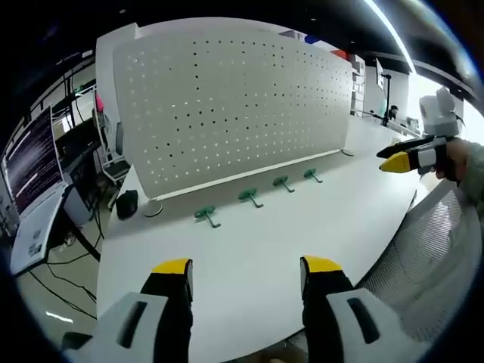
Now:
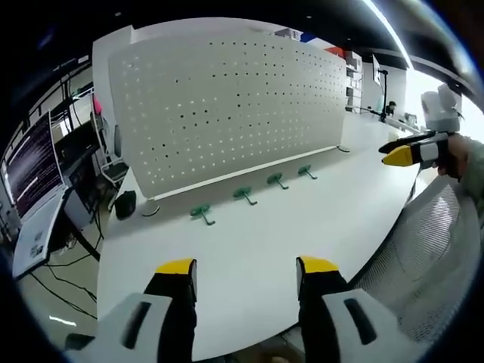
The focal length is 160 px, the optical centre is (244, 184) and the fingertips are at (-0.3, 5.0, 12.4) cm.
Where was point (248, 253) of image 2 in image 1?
[254, 257]
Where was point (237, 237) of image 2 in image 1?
[243, 240]
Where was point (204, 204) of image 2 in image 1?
[209, 206]
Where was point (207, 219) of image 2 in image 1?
[212, 221]
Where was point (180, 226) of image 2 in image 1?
[184, 228]
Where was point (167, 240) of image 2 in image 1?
[170, 241]
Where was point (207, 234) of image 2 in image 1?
[212, 237]
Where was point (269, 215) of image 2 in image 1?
[274, 218]
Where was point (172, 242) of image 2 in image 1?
[175, 243]
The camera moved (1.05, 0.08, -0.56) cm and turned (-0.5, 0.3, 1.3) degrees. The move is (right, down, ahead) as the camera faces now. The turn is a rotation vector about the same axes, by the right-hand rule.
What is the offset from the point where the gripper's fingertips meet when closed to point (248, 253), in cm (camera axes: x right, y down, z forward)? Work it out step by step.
Same point in image 1: (254, 257)
Lens distortion: small
With the camera's turn undone = (254, 257) rotated by (0.5, -0.3, -1.3) degrees = (255, 255)
Disparity in x = 255 - 248 = 7 px, too small to triangulate
Estimated depth ≈ 23.3 cm
Right of the camera ≈ 0.5 cm
Down from the camera ≈ 10.7 cm
From the fingertips = (right, down, depth) - fingertips = (0.5, 10.7, 23.3) - (-0.3, 5.0, 12.4) = (0.8, 5.7, 10.9) cm
Between the fingers? no
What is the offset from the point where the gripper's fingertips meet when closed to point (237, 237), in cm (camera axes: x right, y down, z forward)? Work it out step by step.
Same point in image 1: (243, 240)
Lens distortion: small
With the camera's turn undone = (243, 240) rotated by (0.5, -0.3, -1.3) degrees = (243, 238)
Disparity in x = 243 - 237 = 6 px, too small to triangulate
Estimated depth ≈ 26.2 cm
Right of the camera ≈ -1.3 cm
Down from the camera ≈ 8.8 cm
From the fingertips = (right, down, depth) - fingertips = (-1.3, 8.8, 26.2) - (-0.3, 5.0, 12.4) = (-1.0, 3.8, 13.8) cm
Between the fingers? no
